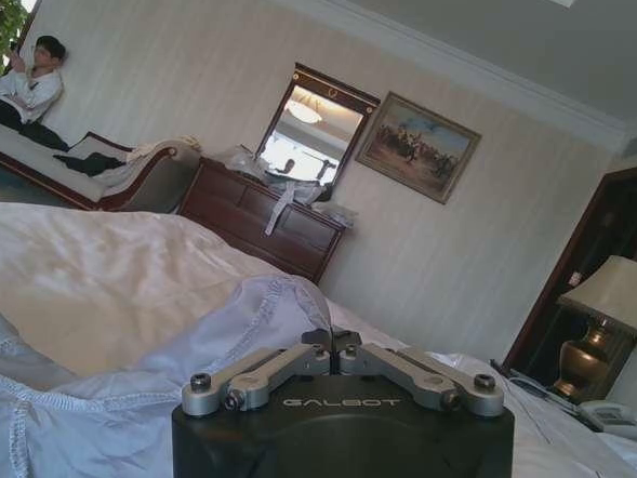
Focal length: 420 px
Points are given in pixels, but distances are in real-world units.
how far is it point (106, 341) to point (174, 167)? 2.70 meters
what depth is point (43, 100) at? 3.51 meters
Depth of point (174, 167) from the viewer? 3.01 meters
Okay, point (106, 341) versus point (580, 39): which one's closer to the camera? Point (106, 341)
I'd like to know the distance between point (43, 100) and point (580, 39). 4.06 meters
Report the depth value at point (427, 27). 3.28 meters
